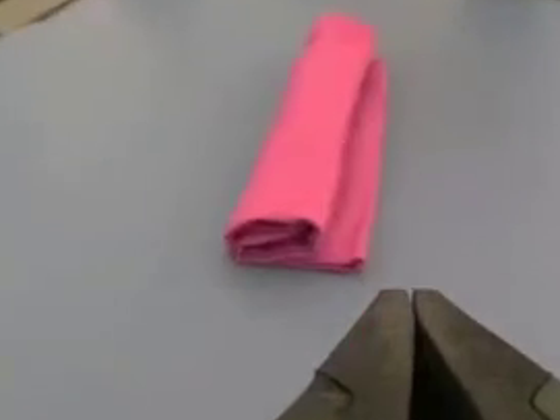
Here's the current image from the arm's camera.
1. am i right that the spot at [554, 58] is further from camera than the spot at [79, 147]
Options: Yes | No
Yes
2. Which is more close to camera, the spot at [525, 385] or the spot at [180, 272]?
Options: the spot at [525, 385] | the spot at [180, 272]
the spot at [525, 385]
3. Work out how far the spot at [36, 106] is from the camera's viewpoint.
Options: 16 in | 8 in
16 in
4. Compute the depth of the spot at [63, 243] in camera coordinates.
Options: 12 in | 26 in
12 in
